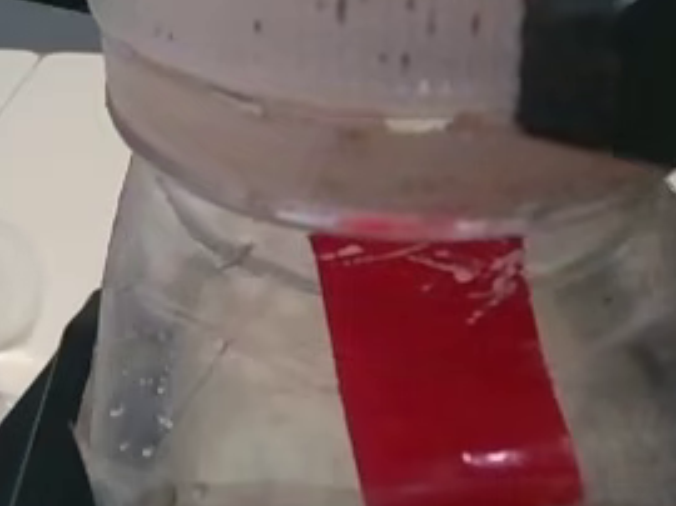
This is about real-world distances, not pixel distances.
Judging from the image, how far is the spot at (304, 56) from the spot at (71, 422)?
The distance is about 31 millimeters.
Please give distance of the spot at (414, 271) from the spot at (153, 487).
About 21 millimeters.
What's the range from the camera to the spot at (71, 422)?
The camera is 68 millimeters from the spot at (71, 422).
